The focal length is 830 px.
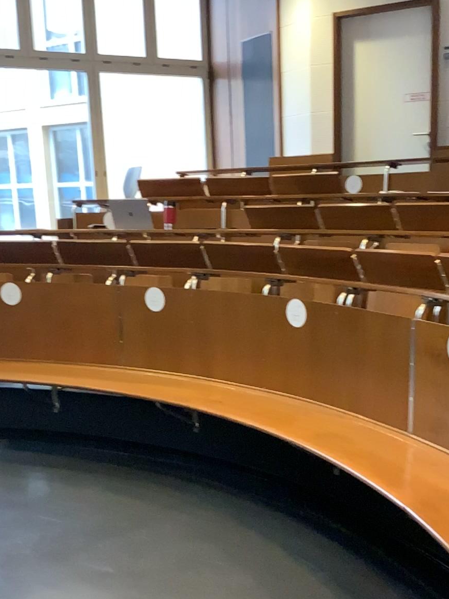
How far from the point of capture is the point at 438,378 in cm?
331

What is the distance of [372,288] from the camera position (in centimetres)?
373

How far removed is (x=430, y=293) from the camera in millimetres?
3380

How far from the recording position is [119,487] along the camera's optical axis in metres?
4.34

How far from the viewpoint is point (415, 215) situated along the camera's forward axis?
476 centimetres

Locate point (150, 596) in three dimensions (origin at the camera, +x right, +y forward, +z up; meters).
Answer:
(-0.29, 3.14, -1.15)

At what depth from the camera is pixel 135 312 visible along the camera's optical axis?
4963 mm

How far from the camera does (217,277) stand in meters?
4.59

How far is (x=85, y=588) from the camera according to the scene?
127 inches

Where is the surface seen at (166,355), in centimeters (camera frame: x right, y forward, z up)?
(-34, 483, -33)

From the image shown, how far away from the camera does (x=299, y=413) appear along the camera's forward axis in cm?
379
